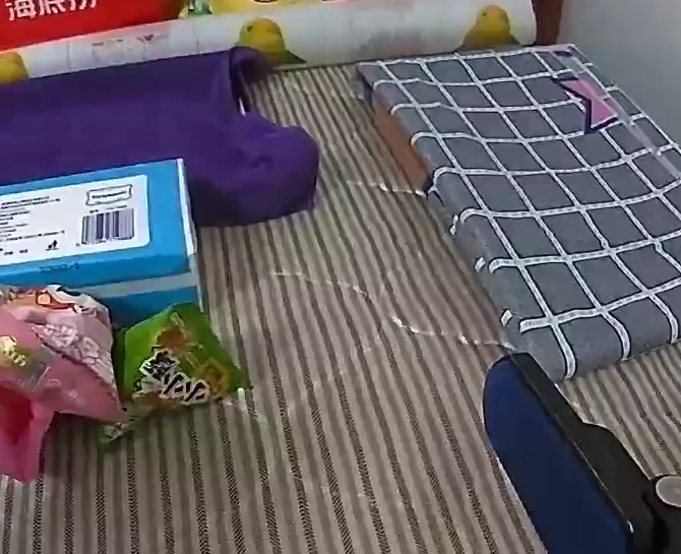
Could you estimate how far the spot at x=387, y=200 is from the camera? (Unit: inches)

17.6 in

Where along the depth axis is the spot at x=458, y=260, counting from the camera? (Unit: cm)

40.4 cm

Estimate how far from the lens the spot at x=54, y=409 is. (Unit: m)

0.272 m

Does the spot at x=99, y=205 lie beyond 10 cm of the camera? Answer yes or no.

yes

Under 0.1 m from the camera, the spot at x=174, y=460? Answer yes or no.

no

